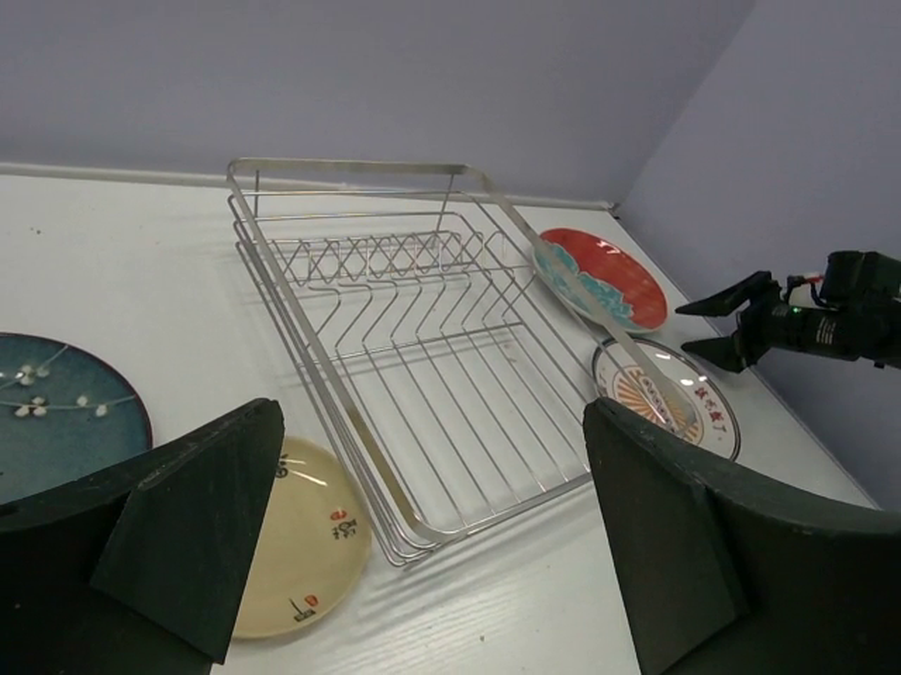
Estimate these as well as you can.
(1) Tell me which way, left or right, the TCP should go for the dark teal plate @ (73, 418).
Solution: Left.
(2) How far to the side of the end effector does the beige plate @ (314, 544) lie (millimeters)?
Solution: Left 98 millimeters.
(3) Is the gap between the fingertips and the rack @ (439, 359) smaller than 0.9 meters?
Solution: Yep.
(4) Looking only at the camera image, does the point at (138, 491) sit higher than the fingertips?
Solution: Nope.
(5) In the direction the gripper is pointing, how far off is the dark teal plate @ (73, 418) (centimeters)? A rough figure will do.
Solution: 12 centimeters.
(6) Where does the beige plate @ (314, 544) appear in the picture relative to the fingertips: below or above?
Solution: Below.
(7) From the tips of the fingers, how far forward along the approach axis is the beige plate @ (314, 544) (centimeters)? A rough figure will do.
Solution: 6 centimeters.
